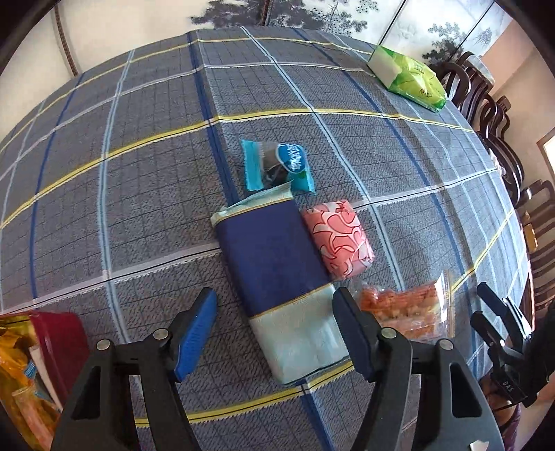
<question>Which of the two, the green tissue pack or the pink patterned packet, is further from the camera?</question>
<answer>The green tissue pack.</answer>
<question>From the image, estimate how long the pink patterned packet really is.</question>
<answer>Approximately 50 mm.</answer>
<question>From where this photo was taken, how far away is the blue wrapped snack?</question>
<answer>Approximately 136 mm.</answer>
